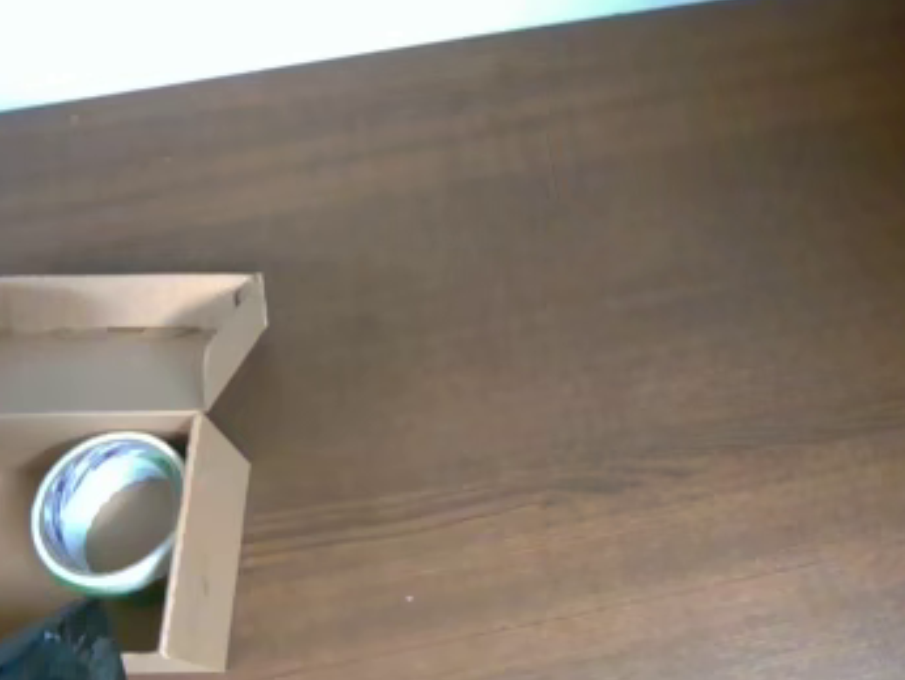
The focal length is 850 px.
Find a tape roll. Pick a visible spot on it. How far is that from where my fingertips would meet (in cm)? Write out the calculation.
Where the fingertips would meet: pixel (537, 644), depth ≈ 9.5 cm
Tape roll: pixel (108, 500), depth ≈ 55.2 cm
Forward = object depth − fingertip depth = 55.2 − 9.5 = 45.7 cm
Right of the fingertips ≈ -28.1 cm
Down from the fingertips ≈ 7.5 cm
Total distance = √(forward² + right² + down²) = √(45.7² + (-28.1)² + 7.5²) = 54.2 cm
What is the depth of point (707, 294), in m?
0.643
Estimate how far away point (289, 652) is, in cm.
52.2
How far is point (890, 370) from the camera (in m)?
0.619
